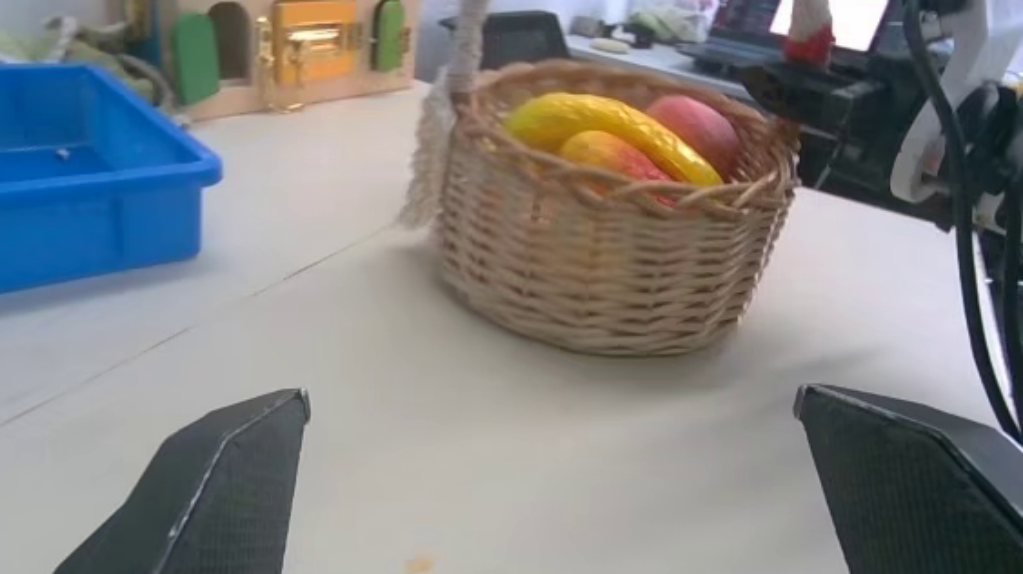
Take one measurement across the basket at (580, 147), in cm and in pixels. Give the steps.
True span ≈ 19.0 cm
Edges: (429, 97), (786, 217)
Span in the image = √((786 − 429)² + (217 − 97)²) = 377 px
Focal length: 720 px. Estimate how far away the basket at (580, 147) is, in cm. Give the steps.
Depth = focal length × true span / span in the image = 720 × 19.0 / 377 = 36.3 cm
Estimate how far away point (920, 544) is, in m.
0.073
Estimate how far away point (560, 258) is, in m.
0.342
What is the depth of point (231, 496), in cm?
7.3
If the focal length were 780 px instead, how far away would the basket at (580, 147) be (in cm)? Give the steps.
Depth = focal length × true span / span in the image = 780 × 19.0 / 377 = 39.3 cm
